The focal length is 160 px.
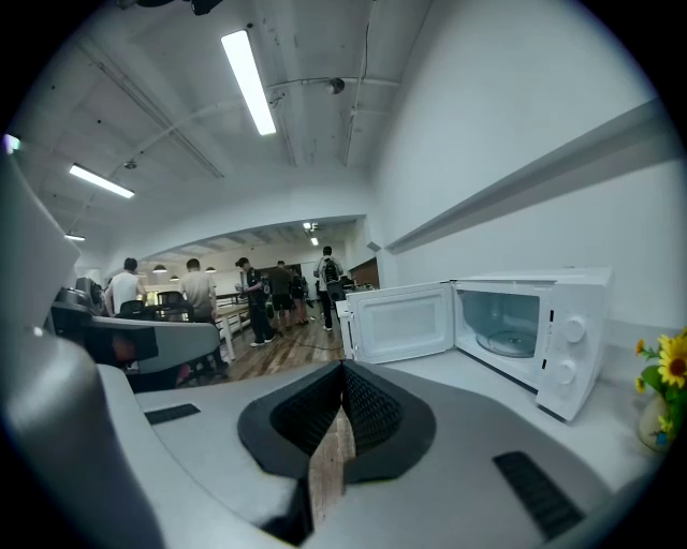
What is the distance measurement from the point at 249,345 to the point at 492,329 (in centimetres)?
350.5

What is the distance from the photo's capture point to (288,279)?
3.883 meters

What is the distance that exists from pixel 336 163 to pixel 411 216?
2.010m

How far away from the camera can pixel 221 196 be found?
248.7 cm

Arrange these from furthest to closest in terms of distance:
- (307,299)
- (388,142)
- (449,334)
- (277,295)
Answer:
(307,299) → (277,295) → (388,142) → (449,334)

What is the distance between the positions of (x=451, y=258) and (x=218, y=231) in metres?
3.625

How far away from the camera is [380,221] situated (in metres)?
2.647

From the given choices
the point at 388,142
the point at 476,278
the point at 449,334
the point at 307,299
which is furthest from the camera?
the point at 307,299

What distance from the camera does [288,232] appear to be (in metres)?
4.503

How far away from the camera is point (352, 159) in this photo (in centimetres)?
253.8

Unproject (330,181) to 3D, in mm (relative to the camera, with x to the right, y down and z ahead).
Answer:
(-265, -1774, 2686)

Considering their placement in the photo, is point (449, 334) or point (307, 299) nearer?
point (449, 334)

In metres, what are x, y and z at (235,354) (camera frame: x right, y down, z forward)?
(-1.903, 1.316, 2.379)

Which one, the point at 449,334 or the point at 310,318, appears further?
the point at 310,318

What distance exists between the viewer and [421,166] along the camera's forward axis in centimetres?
129.2

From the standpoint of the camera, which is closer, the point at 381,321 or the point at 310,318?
the point at 381,321

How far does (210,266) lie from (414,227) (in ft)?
17.341

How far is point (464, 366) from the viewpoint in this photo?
1.275 feet

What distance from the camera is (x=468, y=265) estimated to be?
1.149 metres

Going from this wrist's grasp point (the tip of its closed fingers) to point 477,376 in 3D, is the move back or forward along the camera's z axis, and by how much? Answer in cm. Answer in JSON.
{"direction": "forward", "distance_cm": 21.9}

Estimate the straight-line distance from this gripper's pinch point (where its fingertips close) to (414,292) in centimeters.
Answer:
44.9

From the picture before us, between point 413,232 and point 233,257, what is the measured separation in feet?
15.245

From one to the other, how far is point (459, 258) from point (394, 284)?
146.3 centimetres

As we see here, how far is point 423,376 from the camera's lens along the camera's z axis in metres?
0.397

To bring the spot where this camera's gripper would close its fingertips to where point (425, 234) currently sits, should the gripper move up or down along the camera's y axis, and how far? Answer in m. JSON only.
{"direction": "up", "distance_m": 0.563}

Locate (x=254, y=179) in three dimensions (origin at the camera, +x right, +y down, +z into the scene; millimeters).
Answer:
(-1679, -1869, 2537)

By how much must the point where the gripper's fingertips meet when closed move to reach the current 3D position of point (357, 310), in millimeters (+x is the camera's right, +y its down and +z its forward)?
(49, 45, 395)
